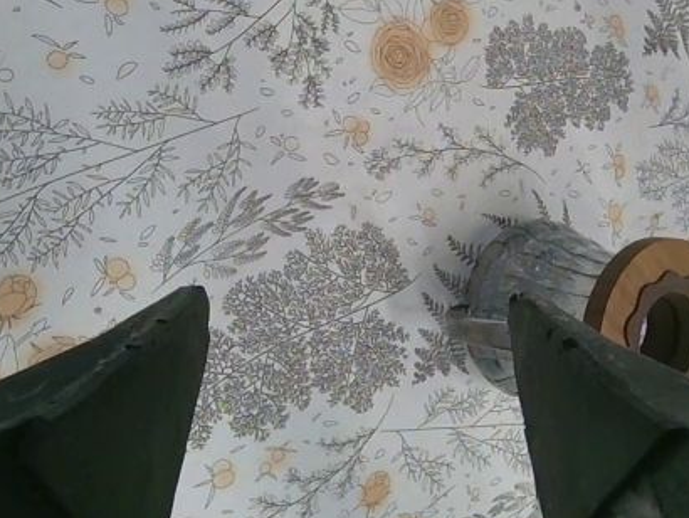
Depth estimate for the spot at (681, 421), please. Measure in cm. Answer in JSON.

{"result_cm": 7.5}

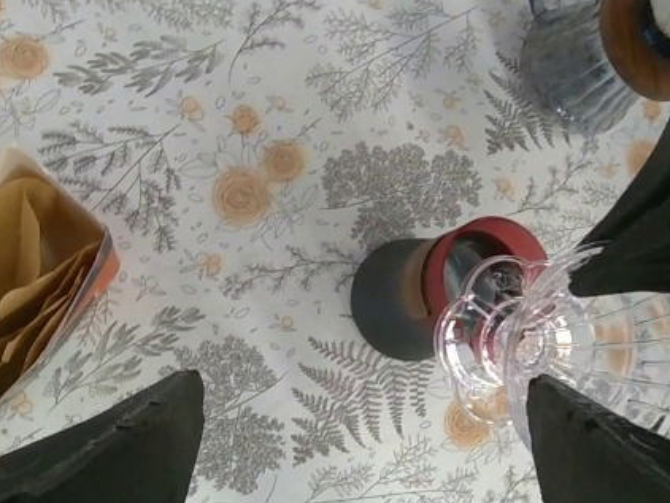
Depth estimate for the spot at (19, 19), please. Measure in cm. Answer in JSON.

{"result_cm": 41.9}

